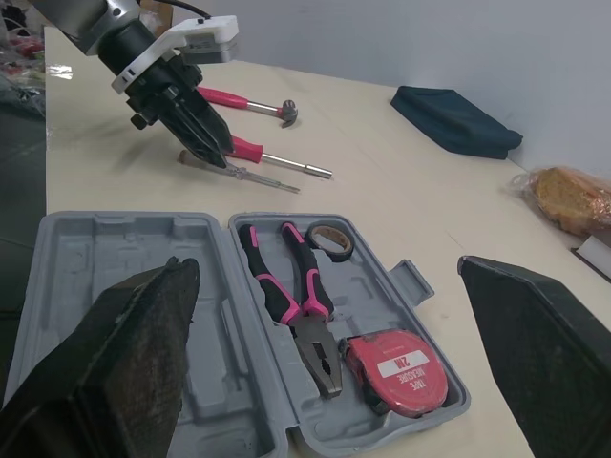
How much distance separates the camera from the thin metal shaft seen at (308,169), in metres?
0.465m

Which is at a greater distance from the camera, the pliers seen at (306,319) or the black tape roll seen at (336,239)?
the black tape roll

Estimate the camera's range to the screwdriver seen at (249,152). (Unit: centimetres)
44.1cm

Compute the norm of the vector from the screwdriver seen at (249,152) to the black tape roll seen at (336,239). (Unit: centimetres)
16.2cm

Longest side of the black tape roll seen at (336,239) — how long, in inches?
1.8in

